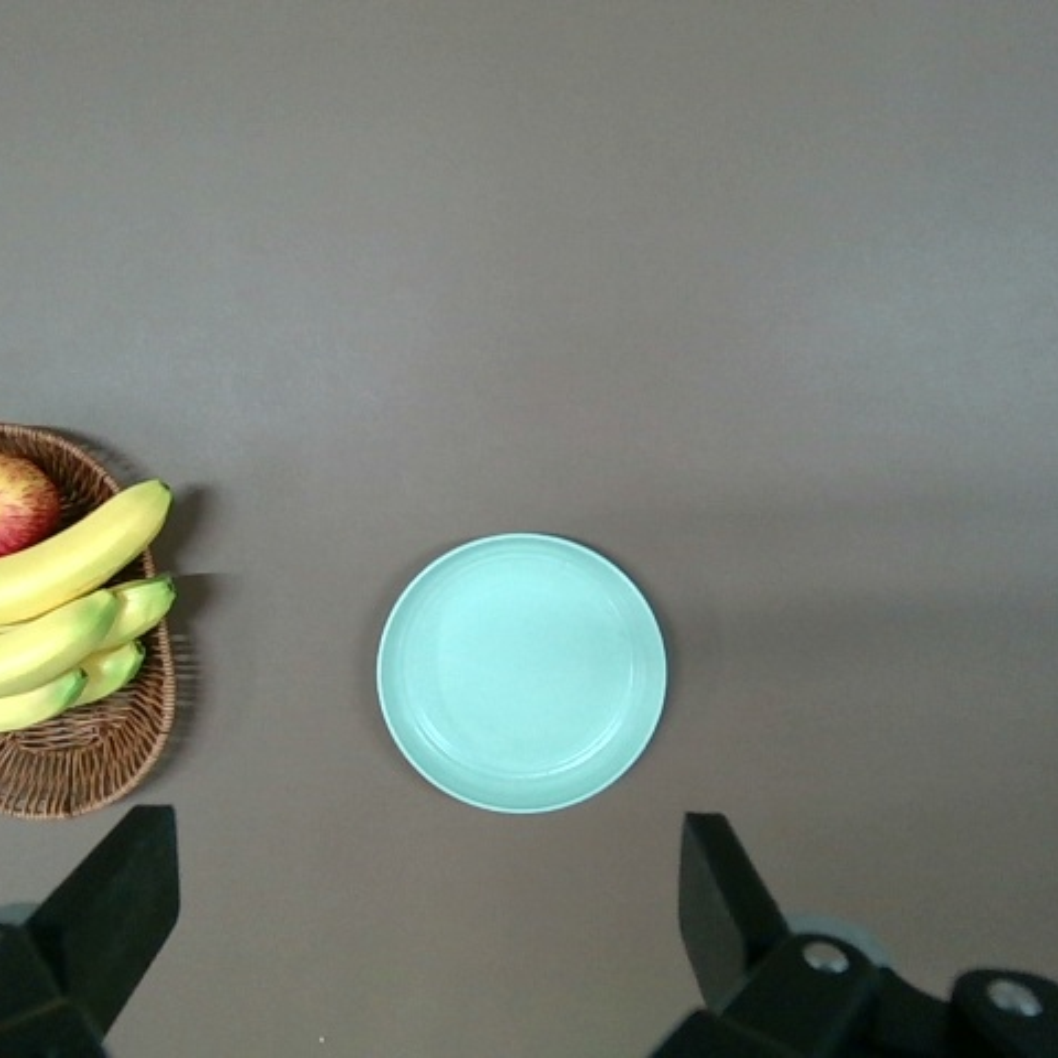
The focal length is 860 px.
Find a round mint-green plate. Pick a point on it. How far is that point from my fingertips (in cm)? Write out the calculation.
Where the fingertips would meet: pixel (431, 861), depth ≈ 16.4 cm
Round mint-green plate: pixel (519, 671), depth ≈ 60.8 cm
Ahead = object depth - fingertip depth = 60.8 - 16.4 = 44.4 cm
Right of the fingertips ≈ 3.4 cm
Down from the fingertips ≈ 3.2 cm
Straight-line distance = sqrt(ahead^2 + right^2 + down^2) = sqrt(44.4^2 + 3.4^2 + 3.2^2) = 44.6 cm
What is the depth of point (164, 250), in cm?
58.0
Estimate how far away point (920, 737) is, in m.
0.61
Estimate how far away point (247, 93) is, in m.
0.56
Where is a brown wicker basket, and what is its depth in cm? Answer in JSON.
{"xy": [60, 770], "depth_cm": 61.7}
